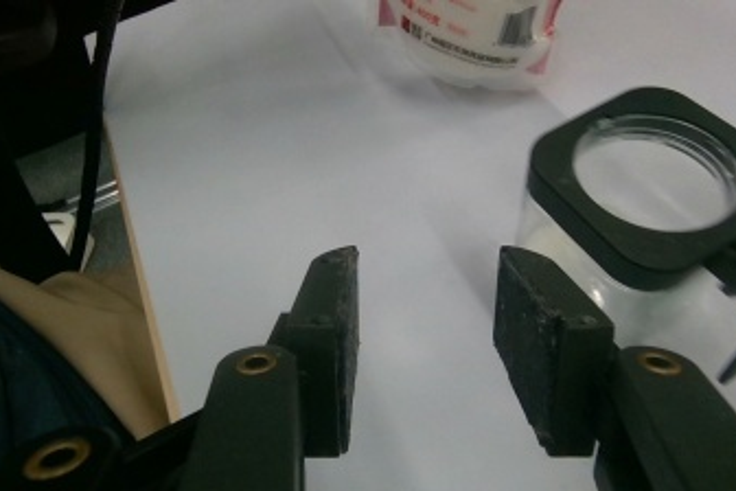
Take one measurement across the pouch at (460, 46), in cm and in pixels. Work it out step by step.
Real size: about 9.5 cm
Endpoints: (401, 46), (550, 46)
Size in the image = 550 - 401 = 149 px
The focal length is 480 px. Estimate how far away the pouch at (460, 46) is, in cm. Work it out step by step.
Depth = focal length * real size / size in the image = 480 * 9.5 / 149 = 30.6 cm
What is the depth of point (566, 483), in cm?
19.5
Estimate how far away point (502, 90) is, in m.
0.323
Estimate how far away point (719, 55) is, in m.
0.314
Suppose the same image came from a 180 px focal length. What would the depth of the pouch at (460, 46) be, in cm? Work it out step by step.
Depth = focal length * real size / size in the image = 180 * 9.5 / 149 = 11.5 cm
